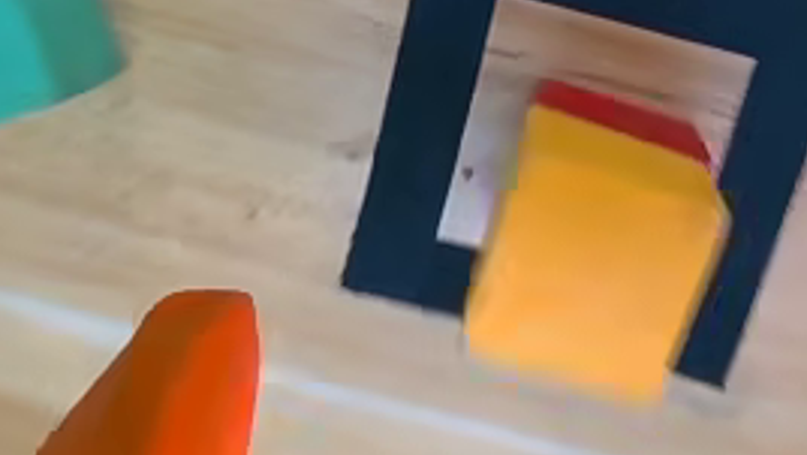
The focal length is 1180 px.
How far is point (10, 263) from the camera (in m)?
0.30
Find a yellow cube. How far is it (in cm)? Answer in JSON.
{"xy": [609, 230], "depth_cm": 20.9}
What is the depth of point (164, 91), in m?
0.29
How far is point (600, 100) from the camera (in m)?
0.27
